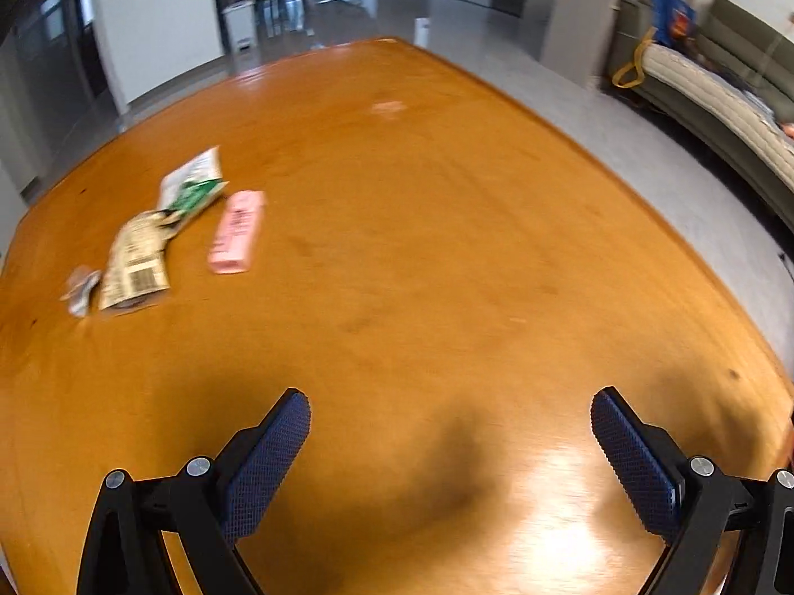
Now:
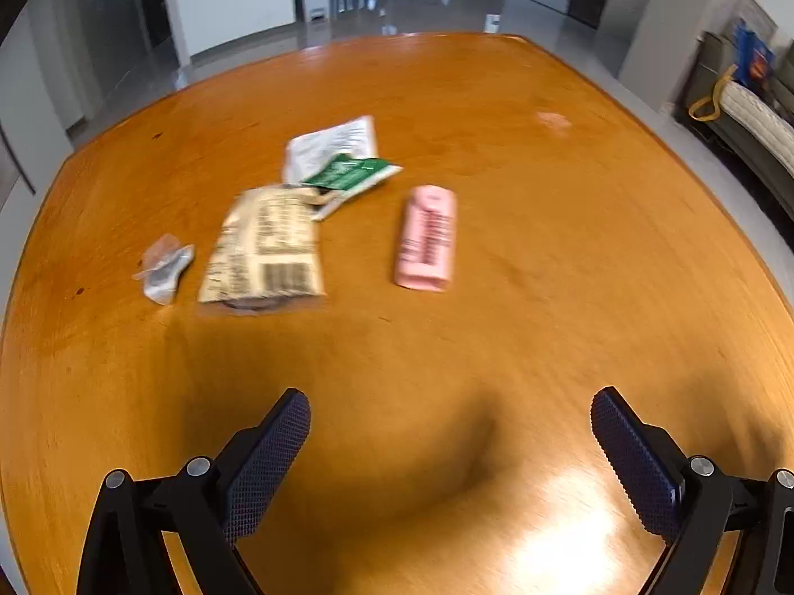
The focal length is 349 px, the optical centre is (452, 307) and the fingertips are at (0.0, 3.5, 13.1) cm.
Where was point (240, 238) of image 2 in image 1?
[118, 257]
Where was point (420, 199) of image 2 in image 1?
[233, 204]
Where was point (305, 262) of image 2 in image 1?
[152, 266]
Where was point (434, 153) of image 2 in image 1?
[265, 163]
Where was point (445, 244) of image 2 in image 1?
[244, 234]
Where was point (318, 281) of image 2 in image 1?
[163, 279]
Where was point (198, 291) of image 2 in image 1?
[99, 302]
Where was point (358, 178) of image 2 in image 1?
[198, 198]
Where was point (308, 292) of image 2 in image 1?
[158, 288]
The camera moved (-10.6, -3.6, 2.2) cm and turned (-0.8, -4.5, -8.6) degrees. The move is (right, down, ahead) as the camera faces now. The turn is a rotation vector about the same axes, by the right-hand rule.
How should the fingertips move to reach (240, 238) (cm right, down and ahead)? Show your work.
Same point in image 1: (118, 257)
Lens distortion: too large to triangulate
Estimated depth ≈ 15.4 cm
Right of the camera ≈ -11.0 cm
Down from the camera ≈ -3.6 cm
From the fingertips = (right, down, depth) − fingertips = (-11.0, -3.6, 15.4) − (0.0, 3.5, 13.1) = (-11.0, -7.1, 2.3) cm
Would the fingertips close on that exact spot? no
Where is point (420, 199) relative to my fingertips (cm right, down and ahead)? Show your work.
Same point in image 1: (233, 204)
Lens distortion: too large to triangulate
Estimated depth ≈ 19.0 cm
Right of the camera ≈ -1.8 cm
Down from the camera ≈ -6.1 cm
From the fingertips = (right, down, depth) − fingertips = (-1.8, -6.1, 19.0) − (0.0, 3.5, 13.1) = (-1.8, -9.6, 5.9) cm
Would the fingertips close on that exact spot? no
